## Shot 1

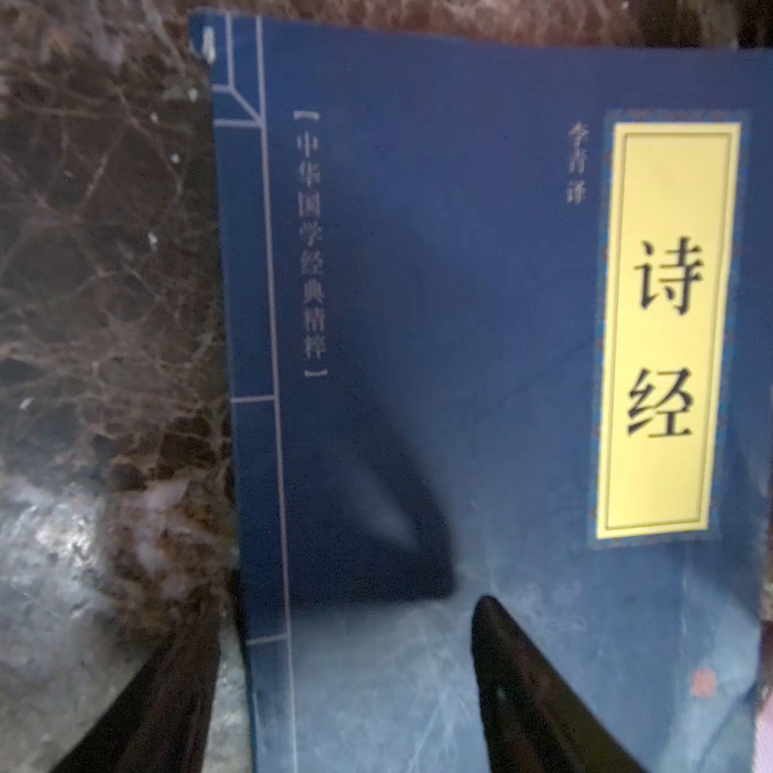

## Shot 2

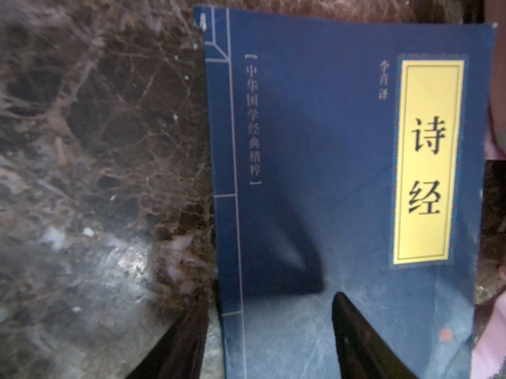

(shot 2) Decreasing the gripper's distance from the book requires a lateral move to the right.
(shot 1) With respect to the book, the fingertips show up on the left side of the frame.
